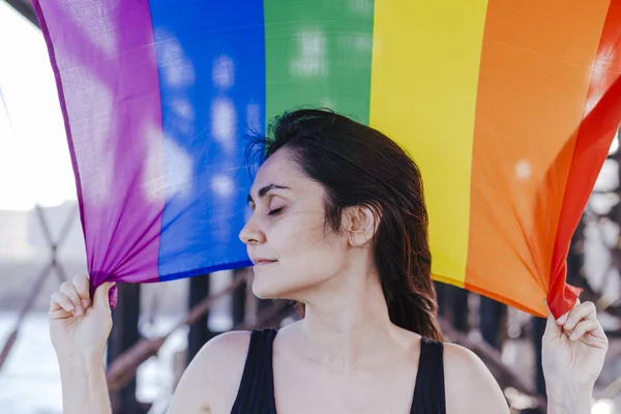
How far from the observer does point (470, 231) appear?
1860 millimetres

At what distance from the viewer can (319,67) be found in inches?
72.2

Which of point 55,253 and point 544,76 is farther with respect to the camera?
point 55,253

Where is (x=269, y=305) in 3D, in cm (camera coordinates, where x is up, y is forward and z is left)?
(-66, 500, 27)

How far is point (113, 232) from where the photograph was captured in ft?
5.56

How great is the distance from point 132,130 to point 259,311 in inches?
134

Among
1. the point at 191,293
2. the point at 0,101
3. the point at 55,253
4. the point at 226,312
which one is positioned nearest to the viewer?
the point at 0,101

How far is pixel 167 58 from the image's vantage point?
1768mm

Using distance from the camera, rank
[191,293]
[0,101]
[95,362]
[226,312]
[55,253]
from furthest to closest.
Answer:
[226,312] > [191,293] > [55,253] > [0,101] > [95,362]

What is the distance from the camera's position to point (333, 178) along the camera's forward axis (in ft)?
5.41

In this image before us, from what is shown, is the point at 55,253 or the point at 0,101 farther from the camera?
the point at 55,253

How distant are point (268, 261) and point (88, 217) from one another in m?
0.44

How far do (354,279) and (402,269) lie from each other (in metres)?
0.15

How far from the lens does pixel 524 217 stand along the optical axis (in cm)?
178

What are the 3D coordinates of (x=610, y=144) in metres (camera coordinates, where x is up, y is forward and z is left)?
(0.14, 1.68, -0.67)

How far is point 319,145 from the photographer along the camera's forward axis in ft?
5.49

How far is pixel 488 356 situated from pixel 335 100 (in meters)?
2.91

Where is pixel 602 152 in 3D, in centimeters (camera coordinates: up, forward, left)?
(12, 169, -66)

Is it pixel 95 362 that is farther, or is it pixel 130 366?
pixel 130 366

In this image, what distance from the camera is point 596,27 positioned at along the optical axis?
5.61 ft

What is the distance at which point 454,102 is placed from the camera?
1833mm

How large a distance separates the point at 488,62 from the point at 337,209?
52 cm

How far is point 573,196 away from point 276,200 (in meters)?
0.67
